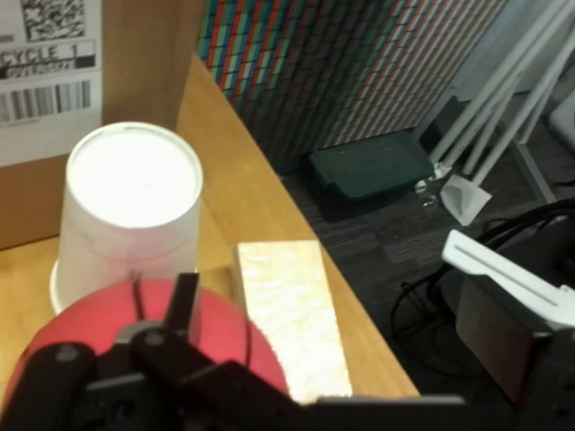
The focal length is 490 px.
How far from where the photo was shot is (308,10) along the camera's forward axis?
3.326ft

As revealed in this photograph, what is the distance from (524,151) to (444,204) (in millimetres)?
462

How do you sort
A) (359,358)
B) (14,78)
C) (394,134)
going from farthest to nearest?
(394,134), (359,358), (14,78)

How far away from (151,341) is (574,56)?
2.305m

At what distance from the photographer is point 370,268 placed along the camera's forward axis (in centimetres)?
152.4

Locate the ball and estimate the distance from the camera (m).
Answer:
(91, 313), 0.171 m

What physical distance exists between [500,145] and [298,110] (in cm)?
82.1

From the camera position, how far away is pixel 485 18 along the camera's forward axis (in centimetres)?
133.4

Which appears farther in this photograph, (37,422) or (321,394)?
(321,394)

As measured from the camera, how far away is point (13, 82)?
0.196 meters

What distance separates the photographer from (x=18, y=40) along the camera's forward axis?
18.3 cm

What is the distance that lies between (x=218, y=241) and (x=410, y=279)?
1286mm

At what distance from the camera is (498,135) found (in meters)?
1.813

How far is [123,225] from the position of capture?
0.666ft

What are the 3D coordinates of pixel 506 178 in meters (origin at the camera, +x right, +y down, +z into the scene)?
(0.818, -0.138, 1.928)

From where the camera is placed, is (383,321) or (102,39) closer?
(102,39)

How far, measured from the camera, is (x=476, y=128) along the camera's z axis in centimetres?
164.4

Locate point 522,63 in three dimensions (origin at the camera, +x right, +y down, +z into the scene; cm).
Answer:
(65.2, -42.6, 144.4)
